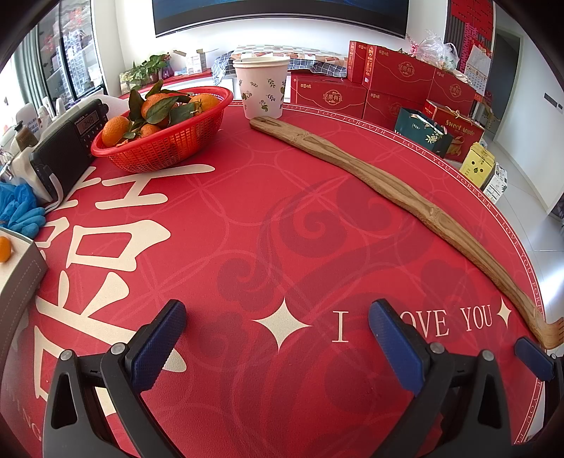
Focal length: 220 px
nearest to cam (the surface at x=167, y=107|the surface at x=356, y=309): surface at x=356, y=309
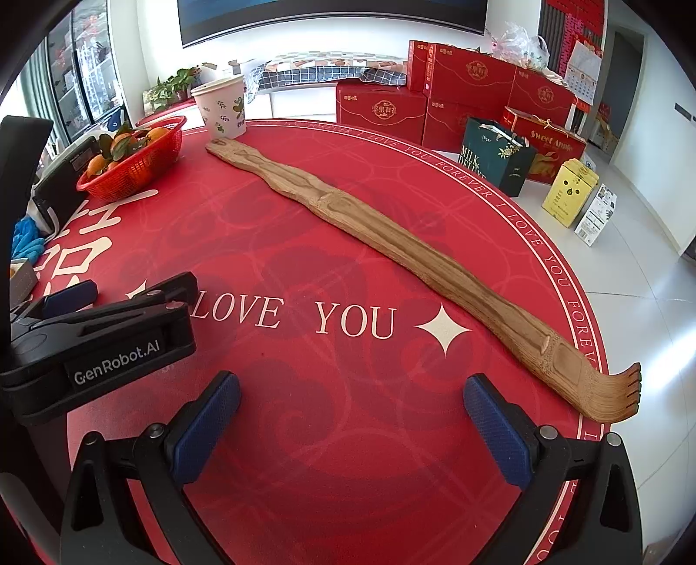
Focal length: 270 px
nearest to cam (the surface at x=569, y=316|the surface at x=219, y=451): surface at x=219, y=451
